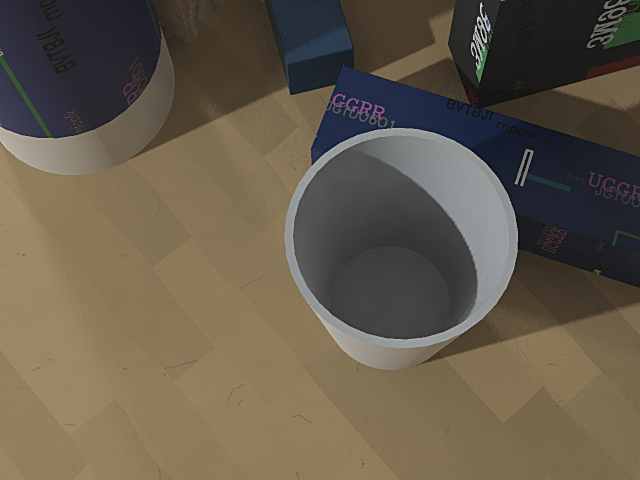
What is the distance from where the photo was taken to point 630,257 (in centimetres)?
42.7

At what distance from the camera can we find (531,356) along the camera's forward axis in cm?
44.6

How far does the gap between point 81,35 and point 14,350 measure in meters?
0.147

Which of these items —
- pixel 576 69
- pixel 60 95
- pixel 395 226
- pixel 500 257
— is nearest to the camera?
pixel 500 257

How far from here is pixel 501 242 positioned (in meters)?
0.376

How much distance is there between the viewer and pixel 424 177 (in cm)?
40.3

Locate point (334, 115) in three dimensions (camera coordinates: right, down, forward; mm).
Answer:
(6, -52, 442)

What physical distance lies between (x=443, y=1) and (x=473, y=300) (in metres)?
0.169

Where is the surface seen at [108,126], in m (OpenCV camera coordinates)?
(-0.089, -0.047, 0.444)

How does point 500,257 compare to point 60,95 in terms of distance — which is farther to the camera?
point 60,95

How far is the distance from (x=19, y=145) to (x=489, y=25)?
204mm

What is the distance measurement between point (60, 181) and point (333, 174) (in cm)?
15.0

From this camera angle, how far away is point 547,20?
420 millimetres

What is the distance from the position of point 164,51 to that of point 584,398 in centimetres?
23.2

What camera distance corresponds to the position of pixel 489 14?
414 millimetres

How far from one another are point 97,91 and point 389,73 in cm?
14.2

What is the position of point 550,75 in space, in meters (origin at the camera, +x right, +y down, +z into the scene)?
(0.102, -0.073, 0.471)

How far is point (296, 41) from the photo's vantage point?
1.519 feet

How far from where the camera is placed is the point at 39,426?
44.1 centimetres

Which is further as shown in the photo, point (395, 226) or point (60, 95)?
point (395, 226)

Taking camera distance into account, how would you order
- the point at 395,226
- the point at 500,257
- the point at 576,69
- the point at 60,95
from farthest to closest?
1. the point at 576,69
2. the point at 395,226
3. the point at 60,95
4. the point at 500,257

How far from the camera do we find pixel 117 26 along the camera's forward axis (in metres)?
0.395

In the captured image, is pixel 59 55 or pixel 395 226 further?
pixel 395 226
